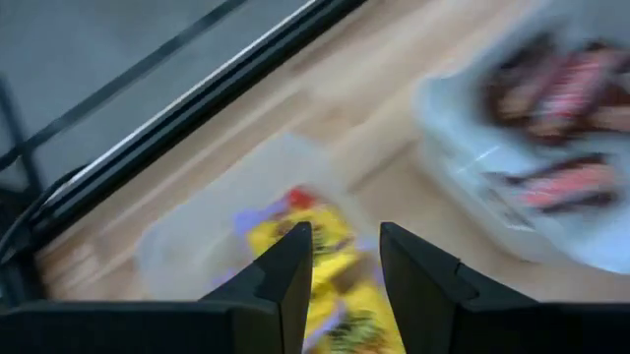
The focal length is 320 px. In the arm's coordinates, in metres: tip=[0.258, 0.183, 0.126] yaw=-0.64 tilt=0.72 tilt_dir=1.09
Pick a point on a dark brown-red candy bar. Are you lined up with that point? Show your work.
Dark brown-red candy bar: pixel (576, 183)
Spot straight below the gripper: (356, 266)
Gap right in the image ≈ 0.144 m
Gap up in the image ≈ 0.049 m
Image right, in the arm's axes = (cos(yaw), sin(yaw)) = (cos(-0.64), sin(-0.64)) = (0.802, -0.597)
Image up, in the arm's axes = (-sin(yaw), cos(yaw)) = (0.597, 0.802)
Move = gap right · image right + gap up · image up = 0.144 · (0.802, -0.597) + 0.049 · (0.597, 0.802) = (0.145, -0.047) m
Target = tip + move = (0.258, 0.183) + (0.145, -0.047) = (0.403, 0.136) m
Distance to move = √(0.145² + (-0.047)²) = 0.152 m
Lined up (within 0.02 m)? 0.152 ≥ 0.02, so no
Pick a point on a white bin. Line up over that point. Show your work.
White bin: pixel (191, 254)
Spot straight below the gripper: (356, 266)
Gap right in the image ≈ -0.134 m
Gap up in the image ≈ 0.014 m
Image right, in the arm's axes = (cos(yaw), sin(yaw)) = (cos(-0.64), sin(-0.64)) = (0.802, -0.597)
Image up, in the arm's axes = (-sin(yaw), cos(yaw)) = (0.597, 0.802)
Move = gap right · image right + gap up · image up = -0.134 · (0.802, -0.597) + 0.014 · (0.597, 0.802) = (-0.099, 0.091) m
Target = tip + move = (0.258, 0.183) + (-0.099, 0.091) = (0.159, 0.274) m
Distance to move = √((-0.099)² + 0.091²) = 0.134 m
Lined up before the move (within 0.02 m)? 0.134 ≥ 0.02, so no
